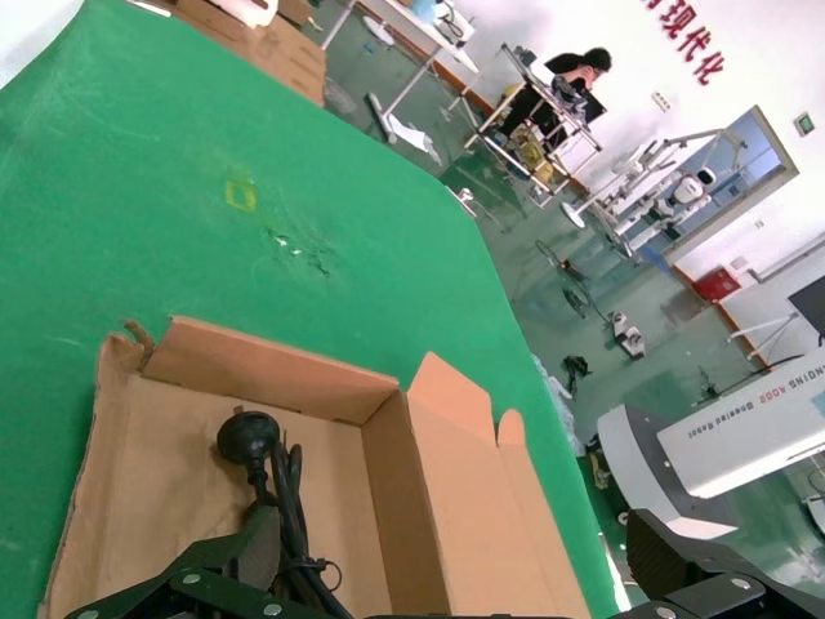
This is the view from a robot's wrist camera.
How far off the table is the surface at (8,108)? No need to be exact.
1 inch

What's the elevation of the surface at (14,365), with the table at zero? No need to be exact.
0 inches

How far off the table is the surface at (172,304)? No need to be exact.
0 inches

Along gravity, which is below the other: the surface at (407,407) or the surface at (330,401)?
The surface at (330,401)

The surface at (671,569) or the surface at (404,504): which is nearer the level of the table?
The surface at (404,504)

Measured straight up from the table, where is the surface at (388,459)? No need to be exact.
1 inch

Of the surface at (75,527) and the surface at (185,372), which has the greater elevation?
The surface at (75,527)

